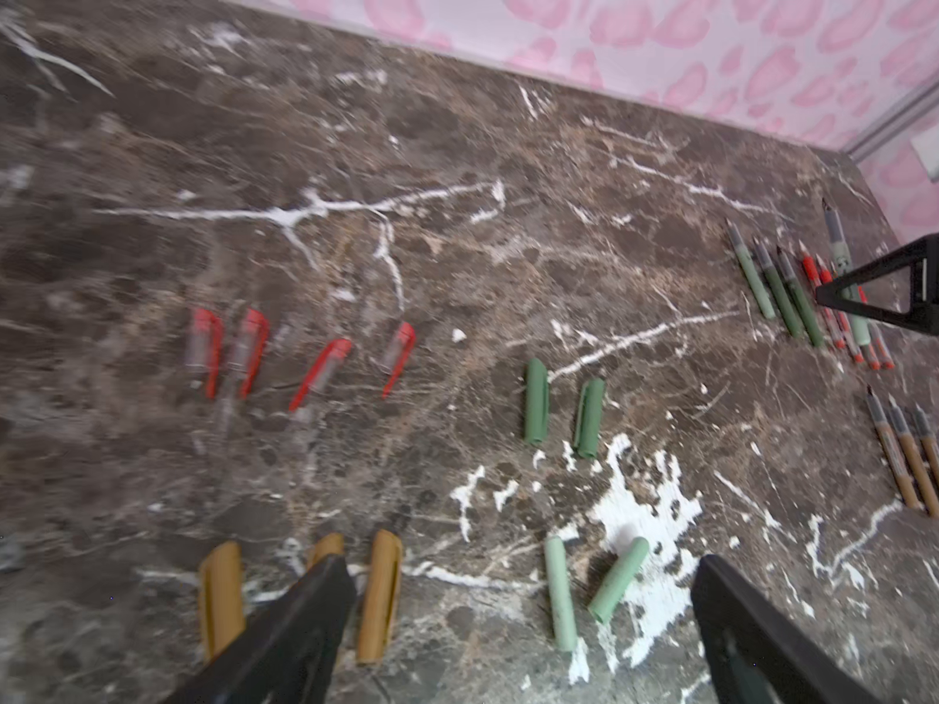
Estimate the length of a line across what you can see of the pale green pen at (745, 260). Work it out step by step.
Real size: about 11.7 cm
Edges: (730, 222), (770, 319)
Apparent size = sqrt((770 - 730)^2 + (319 - 222)^2) = 105 px
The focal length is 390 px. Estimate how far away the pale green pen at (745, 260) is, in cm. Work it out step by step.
Depth = focal length * real size / apparent size = 390 * 11.7 / 105 = 43.5 cm
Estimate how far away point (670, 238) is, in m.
0.423
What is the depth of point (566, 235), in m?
0.370
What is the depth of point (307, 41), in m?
0.341
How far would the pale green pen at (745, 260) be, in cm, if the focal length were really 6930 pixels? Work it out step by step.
Depth = focal length * real size / apparent size = 6930 * 11.7 / 105 = 772.2 cm
